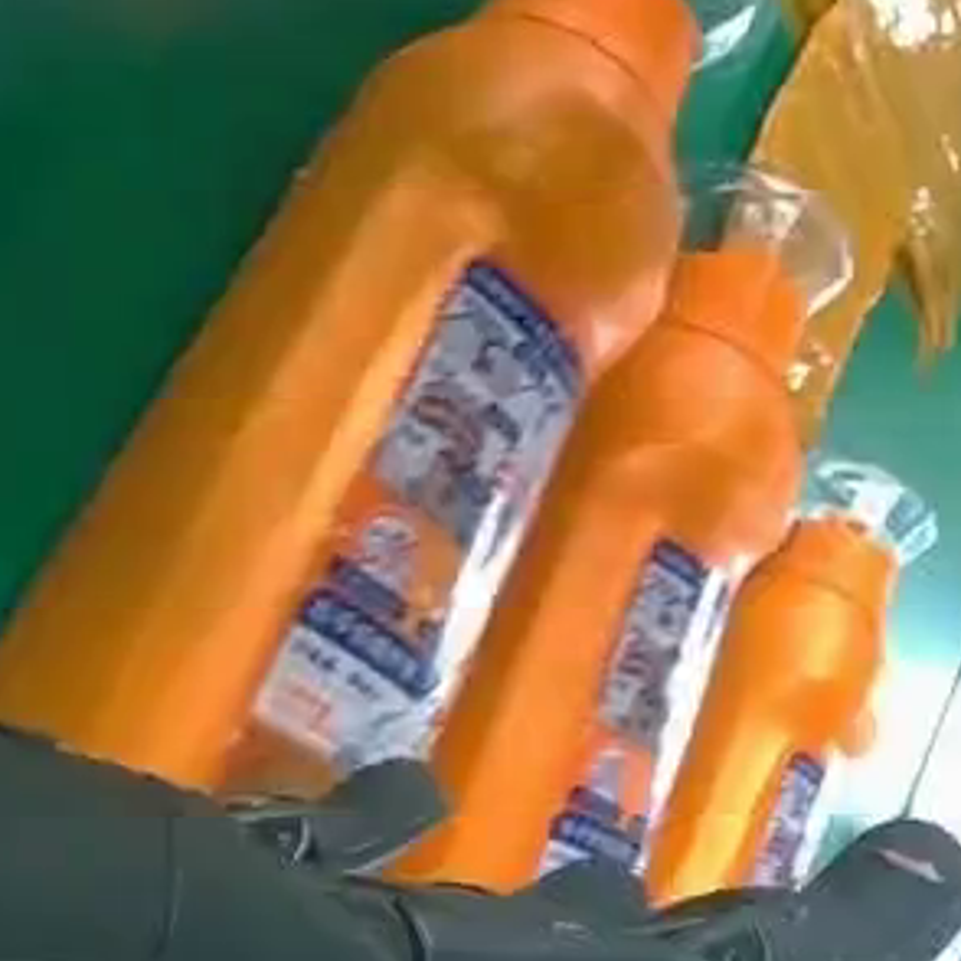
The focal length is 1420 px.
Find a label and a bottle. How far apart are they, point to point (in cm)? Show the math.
Label: pixel (390, 616), depth ≈ 25.9 cm
Bottle: pixel (681, 469), depth ≈ 37.0 cm
Gap across the image ≈ 6.5 cm
Depth gap = 37.0 - 25.9 = 11.1 cm
Total distance = sqrt(gap across the image^2 + depth gap^2) = sqrt(6.5^2 + 11.1^2) = 12.9 cm
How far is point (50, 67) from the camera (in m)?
0.256
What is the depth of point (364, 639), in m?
0.255
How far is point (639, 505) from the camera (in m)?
0.365
